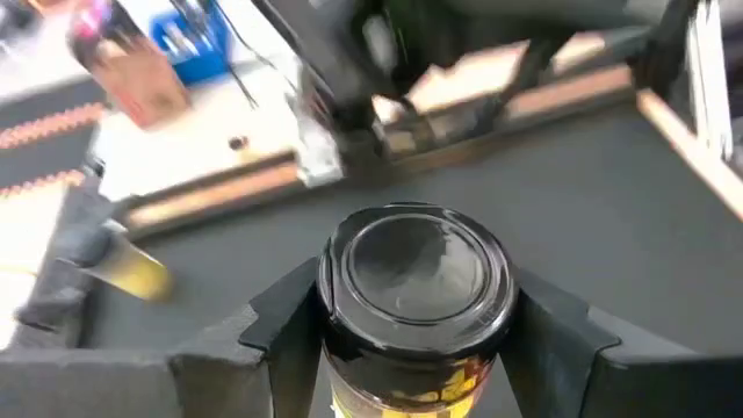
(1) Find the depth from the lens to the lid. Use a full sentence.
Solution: From where the picture was taken, the lid is about 8.4 cm away.
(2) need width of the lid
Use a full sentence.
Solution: The physical width of the lid comes out to 4.3 cm.
